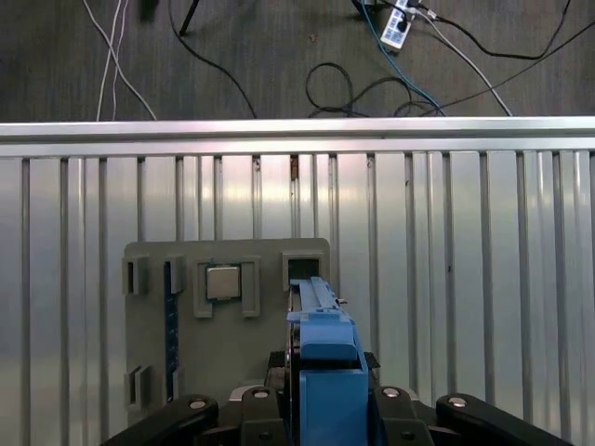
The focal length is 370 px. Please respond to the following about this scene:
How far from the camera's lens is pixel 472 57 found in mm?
1253

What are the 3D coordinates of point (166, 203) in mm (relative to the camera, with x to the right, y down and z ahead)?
(-133, -24, 382)

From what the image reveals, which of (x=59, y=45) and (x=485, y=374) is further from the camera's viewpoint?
(x=59, y=45)

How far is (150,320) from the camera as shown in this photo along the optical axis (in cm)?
37.0

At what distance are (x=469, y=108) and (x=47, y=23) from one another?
57.37 inches

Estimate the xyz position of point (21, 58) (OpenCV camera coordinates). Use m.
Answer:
(-0.924, -0.572, 1.234)

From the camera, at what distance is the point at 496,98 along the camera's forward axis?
1.25m

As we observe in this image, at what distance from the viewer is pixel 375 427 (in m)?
0.10

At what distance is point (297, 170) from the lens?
1.275 ft

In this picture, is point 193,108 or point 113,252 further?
point 193,108

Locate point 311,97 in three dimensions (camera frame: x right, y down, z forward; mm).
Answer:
(56, -436, 1235)

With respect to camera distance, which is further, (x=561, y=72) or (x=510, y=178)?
(x=561, y=72)

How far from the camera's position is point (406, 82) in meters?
1.24

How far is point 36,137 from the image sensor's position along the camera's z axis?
382 millimetres

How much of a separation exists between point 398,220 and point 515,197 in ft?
0.42

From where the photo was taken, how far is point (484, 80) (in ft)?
4.10

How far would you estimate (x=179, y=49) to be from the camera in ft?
4.05

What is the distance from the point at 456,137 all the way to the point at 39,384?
1.655ft

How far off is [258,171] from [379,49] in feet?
3.47

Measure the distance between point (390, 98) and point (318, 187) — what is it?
985 millimetres

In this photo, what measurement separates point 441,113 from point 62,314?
122.8cm
